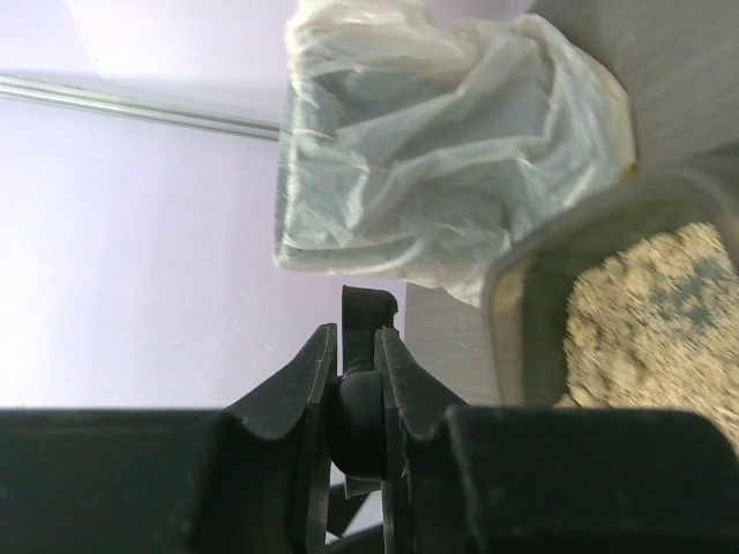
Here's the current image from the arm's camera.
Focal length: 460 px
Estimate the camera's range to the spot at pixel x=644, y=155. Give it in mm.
About 361 millimetres.
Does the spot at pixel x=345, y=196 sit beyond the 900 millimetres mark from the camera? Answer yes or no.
No.
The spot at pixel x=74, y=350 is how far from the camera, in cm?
About 78.9 centimetres.
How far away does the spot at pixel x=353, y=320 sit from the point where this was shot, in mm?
About 204 millimetres.
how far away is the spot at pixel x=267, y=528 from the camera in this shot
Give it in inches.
About 2.2 inches.
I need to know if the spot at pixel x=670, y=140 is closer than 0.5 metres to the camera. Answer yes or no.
Yes.
